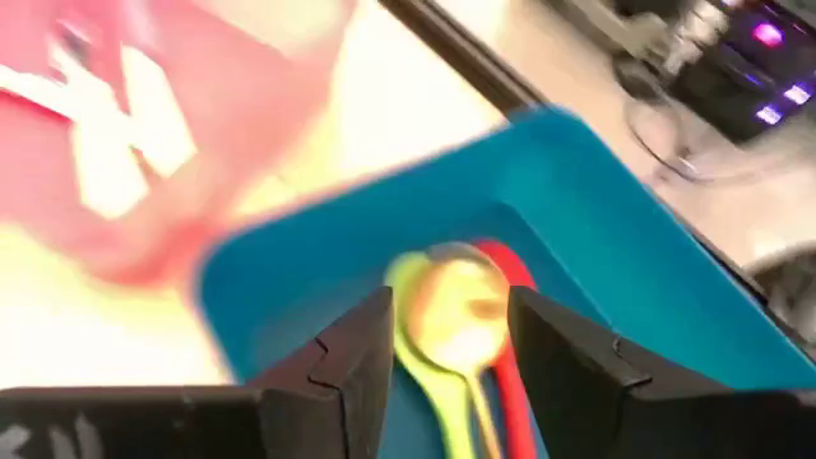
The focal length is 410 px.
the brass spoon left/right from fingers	0.8 centimetres right
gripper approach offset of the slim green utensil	3.9 centimetres
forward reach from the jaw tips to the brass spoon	5.2 centimetres
